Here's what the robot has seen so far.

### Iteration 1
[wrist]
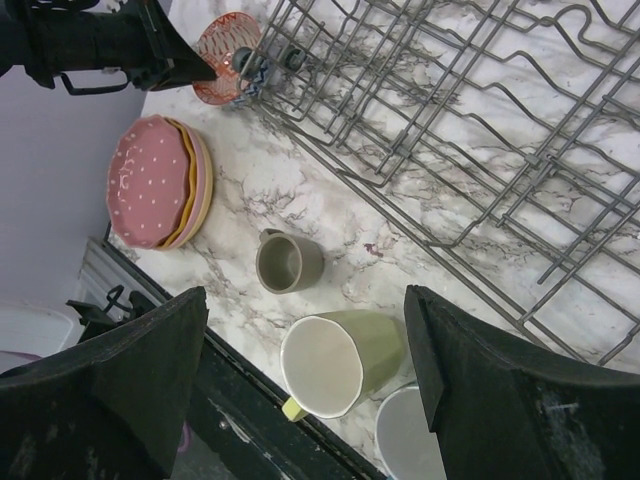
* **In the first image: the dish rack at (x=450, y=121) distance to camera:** 38 cm

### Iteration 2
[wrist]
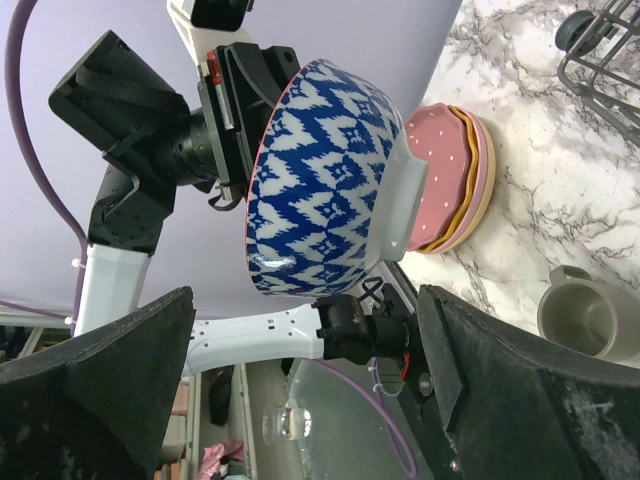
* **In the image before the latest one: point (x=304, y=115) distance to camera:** 47 cm
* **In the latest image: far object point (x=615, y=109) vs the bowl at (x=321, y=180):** Point (x=615, y=109)

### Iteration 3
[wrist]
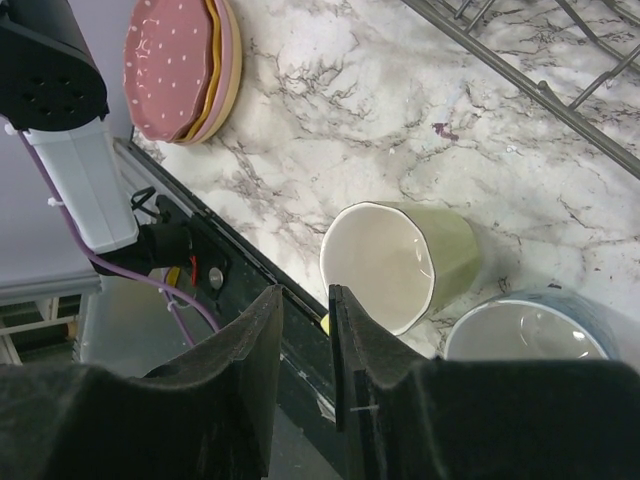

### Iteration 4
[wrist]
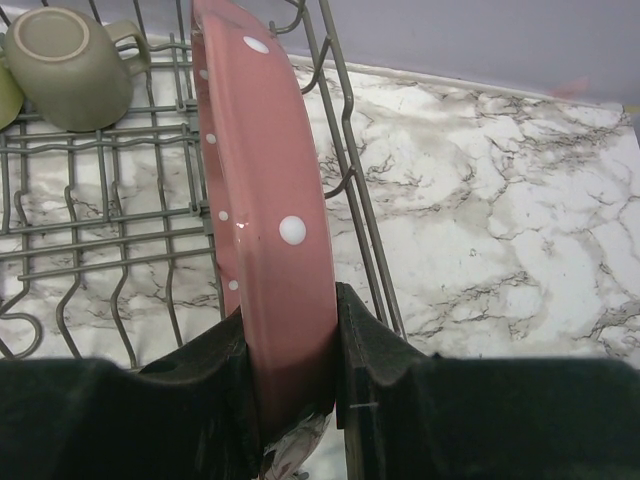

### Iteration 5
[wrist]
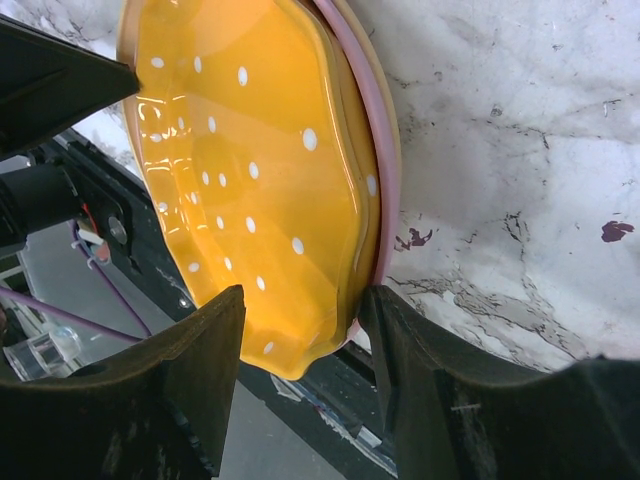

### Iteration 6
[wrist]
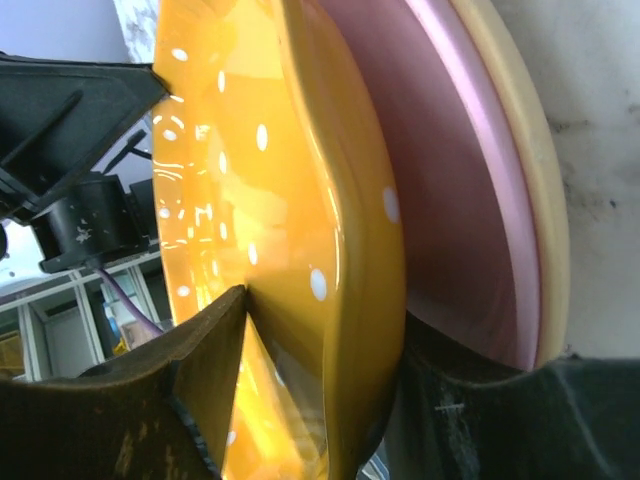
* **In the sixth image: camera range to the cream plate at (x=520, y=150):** 6 cm
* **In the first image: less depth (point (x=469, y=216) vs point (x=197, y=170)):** Point (x=469, y=216)
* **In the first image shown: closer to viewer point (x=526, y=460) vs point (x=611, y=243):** Point (x=526, y=460)
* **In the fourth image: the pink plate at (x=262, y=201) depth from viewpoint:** 9 cm
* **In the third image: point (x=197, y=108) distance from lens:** 44 cm
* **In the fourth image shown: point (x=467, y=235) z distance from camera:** 34 cm
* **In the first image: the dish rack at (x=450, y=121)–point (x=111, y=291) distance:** 61 cm
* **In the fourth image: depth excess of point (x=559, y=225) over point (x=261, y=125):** 27 cm
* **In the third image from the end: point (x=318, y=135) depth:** 33 cm
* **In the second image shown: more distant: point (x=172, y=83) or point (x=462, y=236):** Point (x=172, y=83)
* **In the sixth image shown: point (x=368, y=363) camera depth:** 8 cm
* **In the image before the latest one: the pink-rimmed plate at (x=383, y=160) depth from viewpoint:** 14 cm
